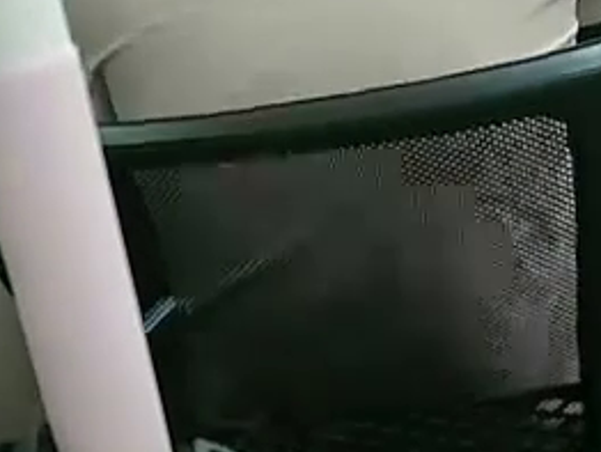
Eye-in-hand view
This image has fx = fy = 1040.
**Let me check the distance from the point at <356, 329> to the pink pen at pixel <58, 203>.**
63.7 cm.

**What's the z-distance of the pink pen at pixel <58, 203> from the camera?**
11.3 cm.

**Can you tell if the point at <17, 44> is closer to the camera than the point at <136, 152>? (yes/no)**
Yes.

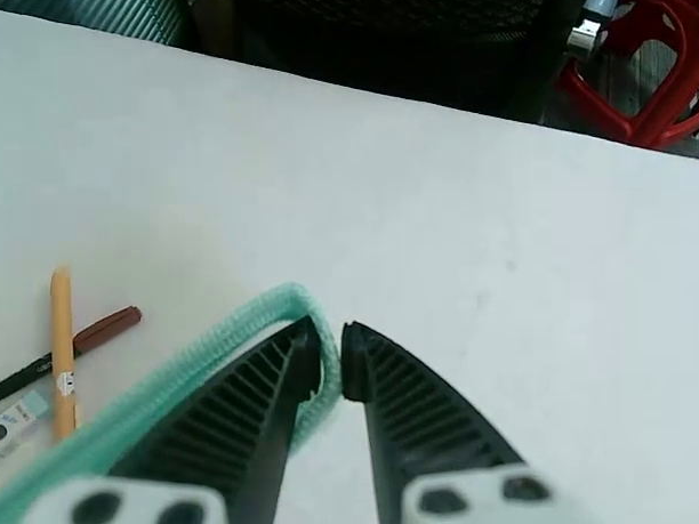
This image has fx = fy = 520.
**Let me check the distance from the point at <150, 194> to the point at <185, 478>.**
32.5 cm.

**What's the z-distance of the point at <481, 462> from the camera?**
8.8 cm.

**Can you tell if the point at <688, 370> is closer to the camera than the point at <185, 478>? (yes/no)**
No.

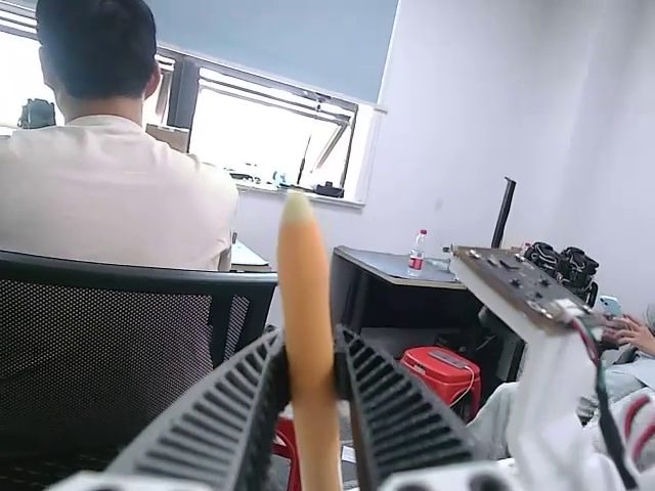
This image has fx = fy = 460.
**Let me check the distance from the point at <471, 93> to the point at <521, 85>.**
38.5 cm.

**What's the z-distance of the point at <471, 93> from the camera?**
280.7 cm.

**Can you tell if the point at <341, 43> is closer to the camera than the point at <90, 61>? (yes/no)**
No.

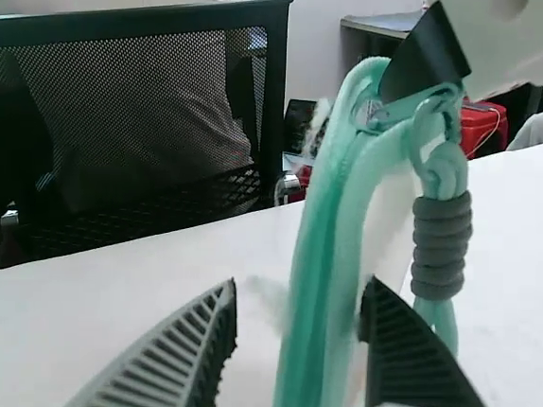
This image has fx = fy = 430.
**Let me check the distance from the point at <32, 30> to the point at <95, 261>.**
30.7 cm.

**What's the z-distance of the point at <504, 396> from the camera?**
26.2 cm.

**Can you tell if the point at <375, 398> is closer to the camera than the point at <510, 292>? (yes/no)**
Yes.

